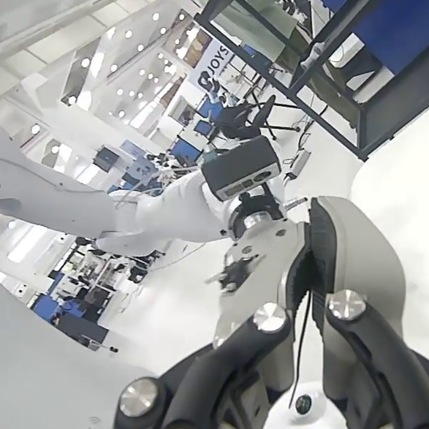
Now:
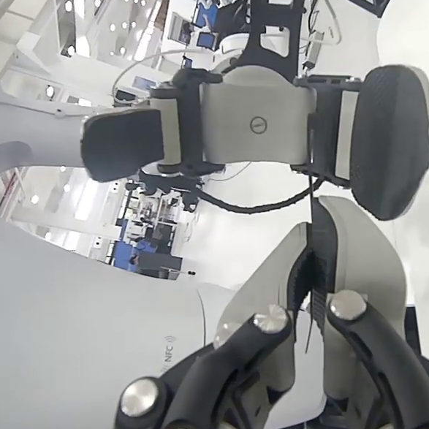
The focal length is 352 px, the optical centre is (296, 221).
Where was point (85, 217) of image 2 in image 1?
[18, 259]
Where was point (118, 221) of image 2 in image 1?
[52, 272]
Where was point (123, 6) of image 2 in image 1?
[136, 78]
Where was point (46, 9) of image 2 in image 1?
[63, 59]
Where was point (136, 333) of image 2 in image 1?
[66, 405]
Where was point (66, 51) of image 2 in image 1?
[67, 99]
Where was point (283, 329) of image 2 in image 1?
on the gripper
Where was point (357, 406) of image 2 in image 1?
on the gripper
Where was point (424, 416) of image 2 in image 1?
on the gripper
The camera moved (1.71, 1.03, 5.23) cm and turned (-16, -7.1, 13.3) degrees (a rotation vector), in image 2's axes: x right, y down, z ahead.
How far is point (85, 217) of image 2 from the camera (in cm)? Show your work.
Match in image 1: (18, 259)
Lens distortion: too large to triangulate
Depth by eye ≈ 467.0 cm
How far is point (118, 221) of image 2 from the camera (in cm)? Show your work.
Match in image 1: (52, 272)
Lens distortion: too large to triangulate
Depth by eye ≈ 474.0 cm
